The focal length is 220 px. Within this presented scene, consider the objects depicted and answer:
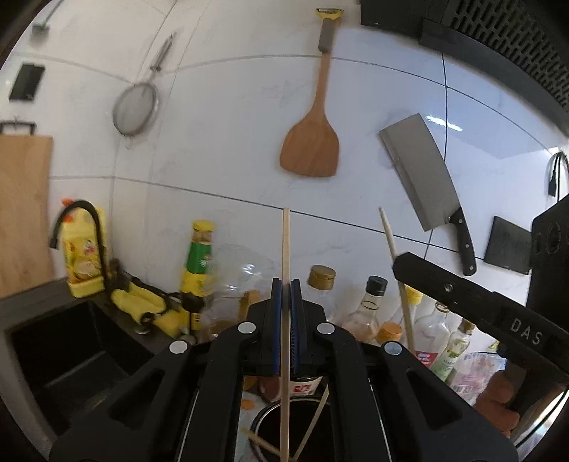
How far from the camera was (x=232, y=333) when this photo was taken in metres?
0.08

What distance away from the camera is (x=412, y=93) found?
0.28 meters

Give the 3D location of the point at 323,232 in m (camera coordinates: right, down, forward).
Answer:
(0.065, 0.002, 0.357)

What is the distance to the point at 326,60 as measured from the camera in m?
0.30

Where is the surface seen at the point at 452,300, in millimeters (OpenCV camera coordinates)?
(93, 38, 90)

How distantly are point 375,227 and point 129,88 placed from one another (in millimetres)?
651

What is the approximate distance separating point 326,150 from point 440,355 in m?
0.43

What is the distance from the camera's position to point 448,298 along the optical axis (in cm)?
9.3

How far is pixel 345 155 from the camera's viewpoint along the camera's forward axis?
32.9cm

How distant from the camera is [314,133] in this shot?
0.33m

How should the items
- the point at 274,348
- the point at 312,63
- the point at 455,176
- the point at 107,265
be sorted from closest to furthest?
the point at 274,348
the point at 455,176
the point at 312,63
the point at 107,265

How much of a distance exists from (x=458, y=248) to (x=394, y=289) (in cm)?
14.0

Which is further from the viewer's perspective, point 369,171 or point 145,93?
point 145,93

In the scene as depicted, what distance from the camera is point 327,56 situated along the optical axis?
29.7 cm

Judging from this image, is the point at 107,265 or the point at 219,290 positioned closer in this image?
the point at 219,290

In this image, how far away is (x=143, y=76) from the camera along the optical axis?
417 millimetres

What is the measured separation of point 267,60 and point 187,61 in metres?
0.23
